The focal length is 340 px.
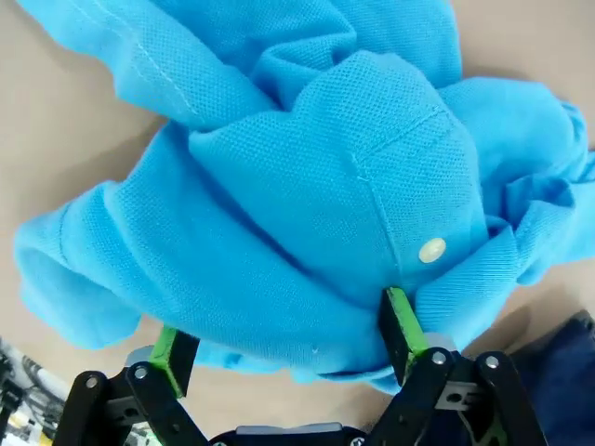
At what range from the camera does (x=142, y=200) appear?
0.326ft

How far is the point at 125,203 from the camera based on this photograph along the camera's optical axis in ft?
0.313

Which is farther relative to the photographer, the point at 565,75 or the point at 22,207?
the point at 22,207

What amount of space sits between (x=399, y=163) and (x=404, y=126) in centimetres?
1.1

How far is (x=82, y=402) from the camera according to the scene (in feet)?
0.241

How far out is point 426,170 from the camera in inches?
3.85

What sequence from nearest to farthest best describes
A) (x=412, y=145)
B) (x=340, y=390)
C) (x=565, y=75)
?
(x=412, y=145) < (x=565, y=75) < (x=340, y=390)

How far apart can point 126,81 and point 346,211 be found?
8.5cm

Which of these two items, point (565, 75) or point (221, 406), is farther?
point (221, 406)

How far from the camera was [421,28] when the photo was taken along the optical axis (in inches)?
4.25

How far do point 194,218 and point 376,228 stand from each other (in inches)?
2.36

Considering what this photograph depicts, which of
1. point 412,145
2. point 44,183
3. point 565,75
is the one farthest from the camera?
point 44,183

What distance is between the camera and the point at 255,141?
9.6 centimetres

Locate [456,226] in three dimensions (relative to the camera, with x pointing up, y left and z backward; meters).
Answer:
(0.001, -0.055, -0.111)

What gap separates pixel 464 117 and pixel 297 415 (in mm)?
262

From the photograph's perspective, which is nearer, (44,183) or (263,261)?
(263,261)

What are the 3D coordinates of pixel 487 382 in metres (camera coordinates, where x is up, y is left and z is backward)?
(-0.044, -0.053, -0.080)

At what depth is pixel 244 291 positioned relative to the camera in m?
0.115

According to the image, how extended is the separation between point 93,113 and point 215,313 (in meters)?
0.104

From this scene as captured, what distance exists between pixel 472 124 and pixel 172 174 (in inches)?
4.67

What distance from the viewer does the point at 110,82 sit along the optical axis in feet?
0.391

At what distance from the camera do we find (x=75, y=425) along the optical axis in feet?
0.217

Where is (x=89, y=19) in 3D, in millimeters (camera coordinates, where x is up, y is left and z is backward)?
(73, 74, -84)
